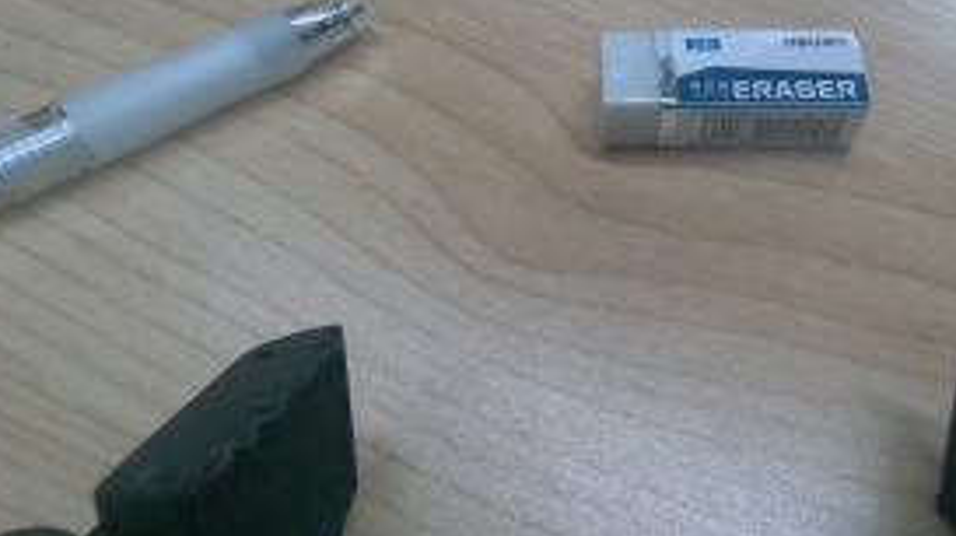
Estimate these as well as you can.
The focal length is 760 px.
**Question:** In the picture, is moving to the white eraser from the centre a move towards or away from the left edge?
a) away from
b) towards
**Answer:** a) away from

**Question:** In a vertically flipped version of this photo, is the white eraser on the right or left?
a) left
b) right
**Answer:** b) right

